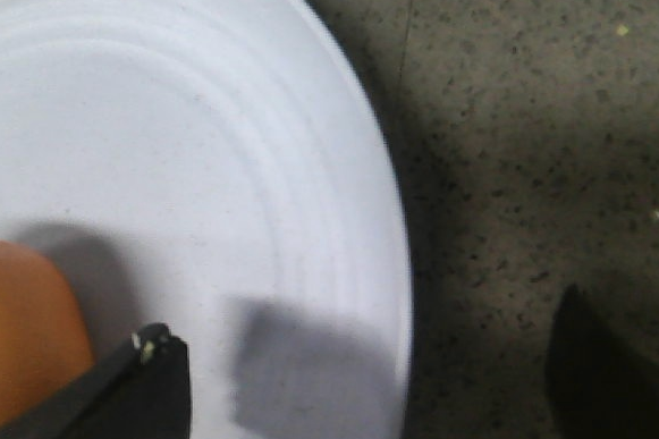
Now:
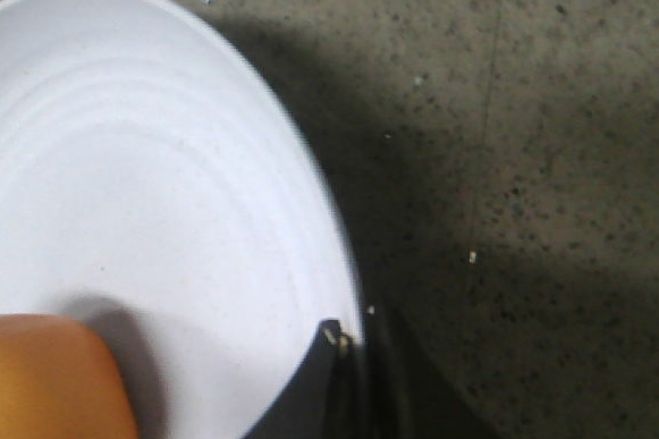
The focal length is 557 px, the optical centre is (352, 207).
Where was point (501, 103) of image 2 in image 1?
[417, 35]
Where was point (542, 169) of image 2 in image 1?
[462, 107]
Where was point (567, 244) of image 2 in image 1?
[491, 190]
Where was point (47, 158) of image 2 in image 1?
out of view
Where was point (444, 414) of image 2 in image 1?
on the gripper
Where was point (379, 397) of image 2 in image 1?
on the gripper
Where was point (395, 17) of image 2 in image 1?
out of view
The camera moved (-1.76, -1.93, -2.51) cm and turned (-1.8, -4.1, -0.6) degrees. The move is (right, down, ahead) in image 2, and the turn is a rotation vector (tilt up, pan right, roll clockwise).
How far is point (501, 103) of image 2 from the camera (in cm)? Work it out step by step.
Same point in image 1: (417, 35)
Lens distortion: small
With the camera's turn undone = (417, 35) rotated by (1.8, 4.1, 0.6) degrees = (461, 14)
Shift in y = 14 - 103 = -89 px
Pixels from centre = 14 - 207 = -193 px
Depth = (focal length · move down - pixels from centre · move ahead) / shift = (557 · (-1.93) - (-193) · (-2.51)) / (-89) = (-1075.01 - 484.43) / (-89) = -1559.44 / (-89) = 17.5 cm
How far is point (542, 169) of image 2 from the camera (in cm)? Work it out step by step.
Same point in image 1: (462, 107)
Lens distortion: small
With the camera's turn undone = (462, 107) rotated by (1.8, 4.1, 0.6) degrees = (506, 88)
Shift in y = 88 - 169 = -81 px
Pixels from centre = 88 - 207 = -119 px
Depth = (focal length · move down - pixels from centre · move ahead) / shift = (557 · (-1.93) - (-119) · (-2.51)) / (-81) = (-1075.01 - 298.69) / (-81) = -1373.7 / (-81) = 17.0 cm
